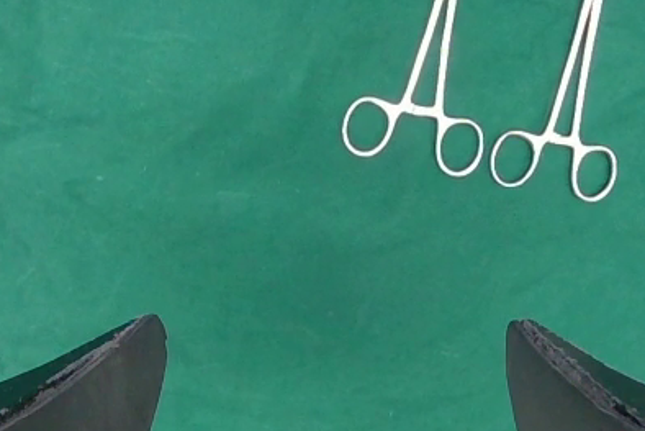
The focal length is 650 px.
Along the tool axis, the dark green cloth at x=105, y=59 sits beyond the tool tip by 0.17 m.
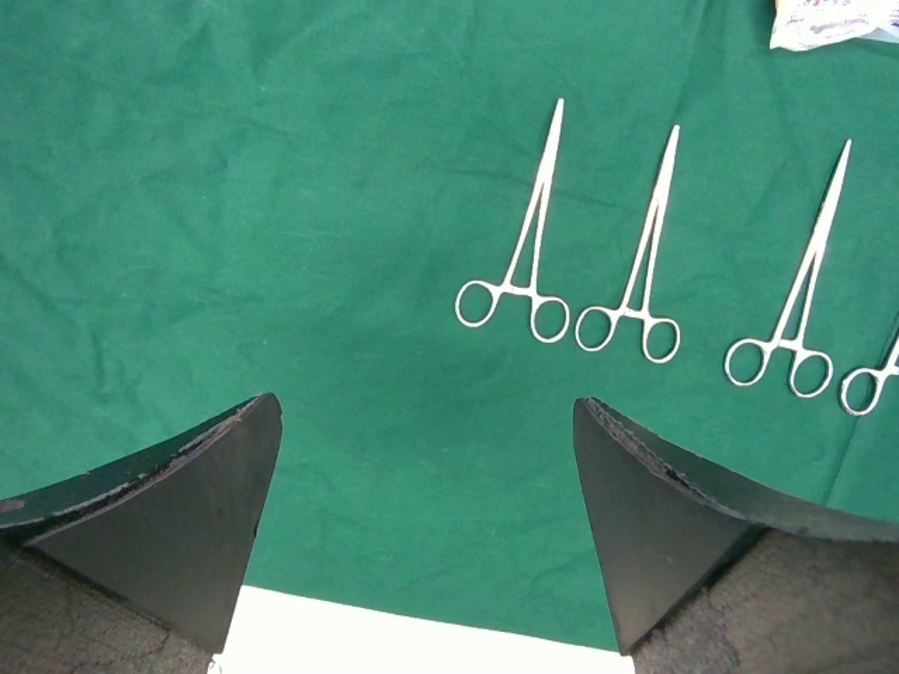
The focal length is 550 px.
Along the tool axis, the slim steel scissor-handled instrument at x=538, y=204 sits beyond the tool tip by 0.19 m.
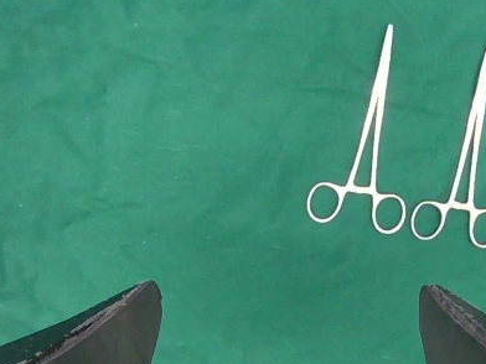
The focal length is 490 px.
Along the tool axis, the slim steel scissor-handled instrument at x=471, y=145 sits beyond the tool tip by 0.19 m.
